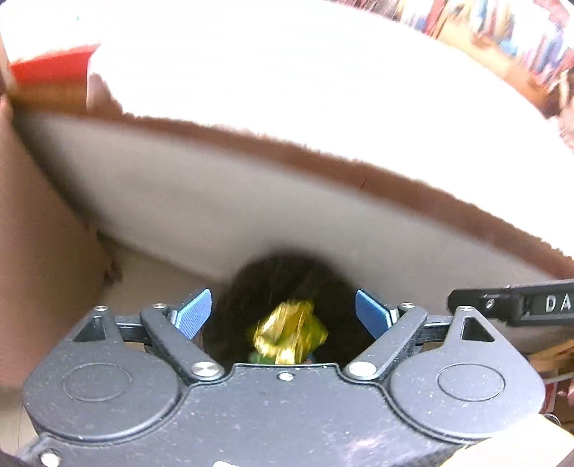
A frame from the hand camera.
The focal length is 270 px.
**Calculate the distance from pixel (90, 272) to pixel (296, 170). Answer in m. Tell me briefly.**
The distance is about 0.651 meters.

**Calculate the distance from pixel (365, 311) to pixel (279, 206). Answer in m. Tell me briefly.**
The distance is about 0.269 meters.

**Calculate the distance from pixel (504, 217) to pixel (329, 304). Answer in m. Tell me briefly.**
The distance is about 0.338 meters.

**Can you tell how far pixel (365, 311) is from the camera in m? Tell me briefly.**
Depth: 0.124 meters.

